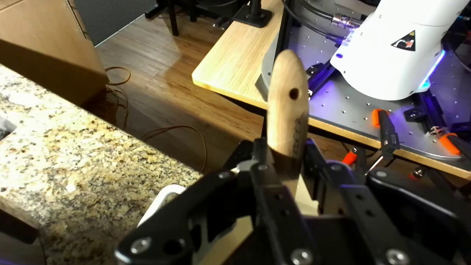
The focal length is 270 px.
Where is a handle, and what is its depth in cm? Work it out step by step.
Pixel: (287, 110)
Opposite edges: (266, 121), (307, 123)
Span in pixels = √((307 - 266)² + (123 - 121)²) = 41 px
Real span ≈ 2.2 cm
Depth = focal length · real span / span in pixels = 270 · 2.2 / 41 = 14.5 cm
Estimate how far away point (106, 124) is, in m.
0.52
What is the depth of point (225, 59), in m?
0.60
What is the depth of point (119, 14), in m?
2.21
